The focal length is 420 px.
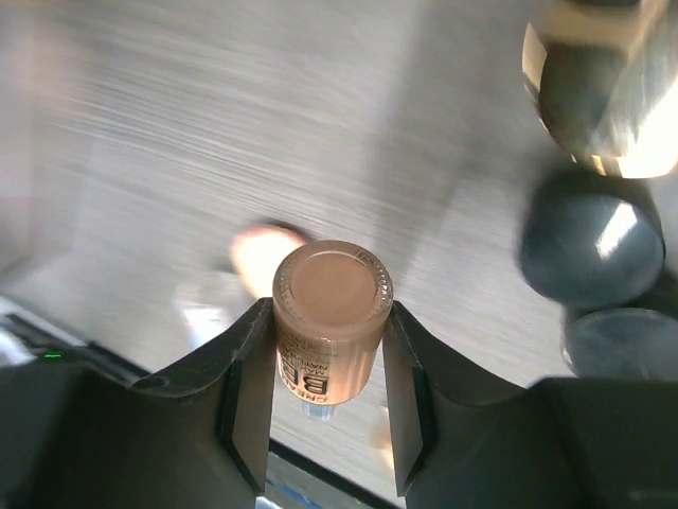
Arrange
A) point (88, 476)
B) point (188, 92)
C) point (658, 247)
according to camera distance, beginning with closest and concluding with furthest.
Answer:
point (88, 476) < point (658, 247) < point (188, 92)

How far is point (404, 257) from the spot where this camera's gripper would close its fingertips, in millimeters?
85

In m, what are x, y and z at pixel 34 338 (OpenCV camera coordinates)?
(-0.387, 0.107, 0.518)

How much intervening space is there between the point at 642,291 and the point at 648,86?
76mm

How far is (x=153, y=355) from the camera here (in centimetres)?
42.7

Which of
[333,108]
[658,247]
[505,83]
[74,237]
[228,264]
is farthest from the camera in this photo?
[74,237]

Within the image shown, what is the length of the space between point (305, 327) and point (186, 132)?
0.588ft

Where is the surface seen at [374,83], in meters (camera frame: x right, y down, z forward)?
(0.015, -0.075, 0.183)

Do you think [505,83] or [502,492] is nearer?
[502,492]

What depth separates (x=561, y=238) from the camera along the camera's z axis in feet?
0.494

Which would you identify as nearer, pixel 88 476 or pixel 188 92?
pixel 88 476

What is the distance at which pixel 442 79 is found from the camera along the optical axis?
0.556 feet

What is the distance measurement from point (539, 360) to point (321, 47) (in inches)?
7.51

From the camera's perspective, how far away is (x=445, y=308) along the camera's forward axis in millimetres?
229

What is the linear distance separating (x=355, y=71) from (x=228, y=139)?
89 millimetres

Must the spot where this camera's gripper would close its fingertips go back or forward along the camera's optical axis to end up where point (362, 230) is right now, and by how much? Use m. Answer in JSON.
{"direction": "forward", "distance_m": 0.078}

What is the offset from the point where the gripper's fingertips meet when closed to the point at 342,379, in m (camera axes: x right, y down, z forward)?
(0.003, 0.022, -0.016)

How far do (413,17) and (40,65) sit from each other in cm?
25.6

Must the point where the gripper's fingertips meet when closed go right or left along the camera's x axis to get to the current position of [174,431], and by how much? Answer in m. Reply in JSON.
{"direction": "left", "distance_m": 0.018}

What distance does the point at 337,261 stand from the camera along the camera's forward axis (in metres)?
0.133

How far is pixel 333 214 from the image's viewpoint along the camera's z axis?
231 millimetres

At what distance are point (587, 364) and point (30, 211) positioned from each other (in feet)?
1.503

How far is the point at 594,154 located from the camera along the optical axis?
0.118 metres

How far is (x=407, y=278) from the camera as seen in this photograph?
0.755ft

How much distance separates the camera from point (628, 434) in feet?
0.102

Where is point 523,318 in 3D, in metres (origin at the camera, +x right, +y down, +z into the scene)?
(0.093, 0.033, 0.211)

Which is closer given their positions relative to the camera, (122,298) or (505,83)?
(505,83)
